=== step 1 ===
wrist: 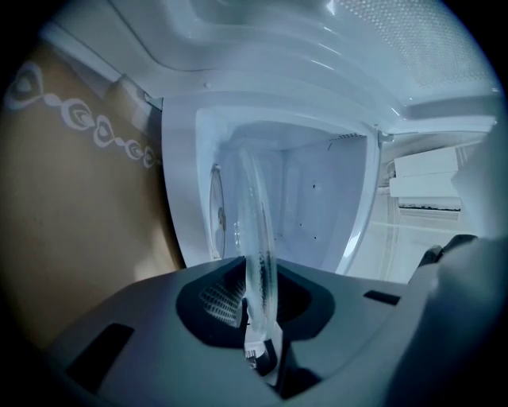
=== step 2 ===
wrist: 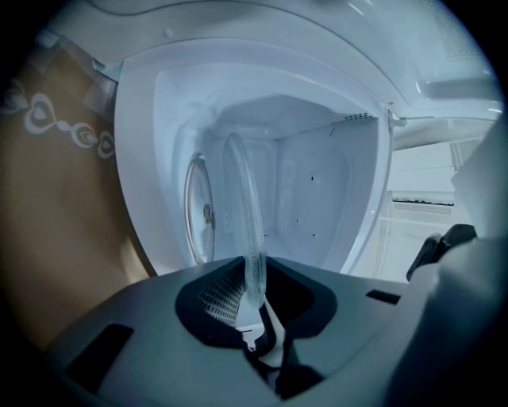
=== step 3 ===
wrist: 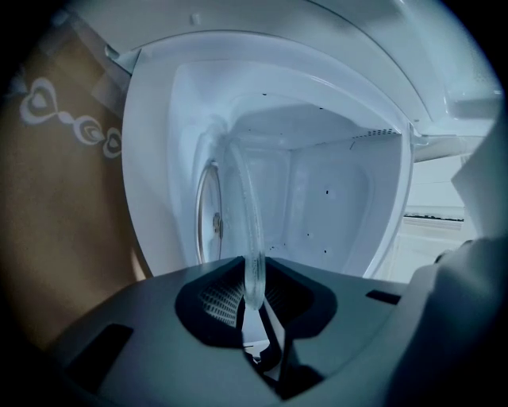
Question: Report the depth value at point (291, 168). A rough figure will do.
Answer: approximately 0.30 m

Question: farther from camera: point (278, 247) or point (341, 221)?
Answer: point (278, 247)

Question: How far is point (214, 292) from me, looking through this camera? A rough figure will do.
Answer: approximately 0.06 m

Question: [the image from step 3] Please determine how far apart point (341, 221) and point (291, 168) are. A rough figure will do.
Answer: approximately 0.19 m

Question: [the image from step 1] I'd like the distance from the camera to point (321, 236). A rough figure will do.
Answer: approximately 0.21 m

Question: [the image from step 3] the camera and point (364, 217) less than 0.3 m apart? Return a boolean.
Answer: true

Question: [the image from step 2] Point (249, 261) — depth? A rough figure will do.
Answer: approximately 0.10 m

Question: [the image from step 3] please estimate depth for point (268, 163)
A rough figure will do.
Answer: approximately 0.31 m

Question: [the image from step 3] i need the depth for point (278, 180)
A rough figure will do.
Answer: approximately 0.32 m

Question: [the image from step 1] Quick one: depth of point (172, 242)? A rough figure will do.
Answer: approximately 0.11 m

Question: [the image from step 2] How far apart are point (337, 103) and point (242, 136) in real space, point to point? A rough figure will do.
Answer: approximately 0.23 m

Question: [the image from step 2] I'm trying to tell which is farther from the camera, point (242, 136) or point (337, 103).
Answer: point (242, 136)

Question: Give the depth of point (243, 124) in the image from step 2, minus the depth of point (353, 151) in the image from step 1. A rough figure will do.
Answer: 0.10 m

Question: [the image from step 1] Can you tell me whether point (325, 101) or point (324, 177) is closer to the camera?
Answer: point (325, 101)

